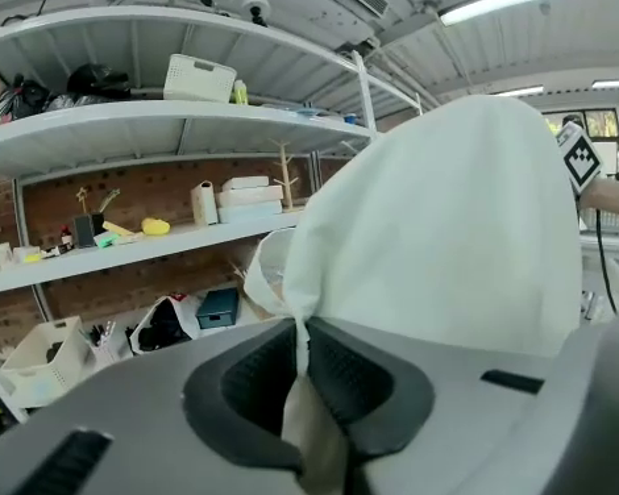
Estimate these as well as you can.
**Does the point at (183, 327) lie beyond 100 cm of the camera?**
No.

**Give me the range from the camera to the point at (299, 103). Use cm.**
Roughly 134.0 cm from the viewpoint.

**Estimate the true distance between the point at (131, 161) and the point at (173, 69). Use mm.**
approx 632 mm

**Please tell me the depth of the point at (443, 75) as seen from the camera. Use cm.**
The camera is 219.5 cm from the point at (443, 75).

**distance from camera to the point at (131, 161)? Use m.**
It's 0.754 m away.

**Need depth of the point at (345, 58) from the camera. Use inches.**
The point at (345, 58) sits about 59.4 in away.

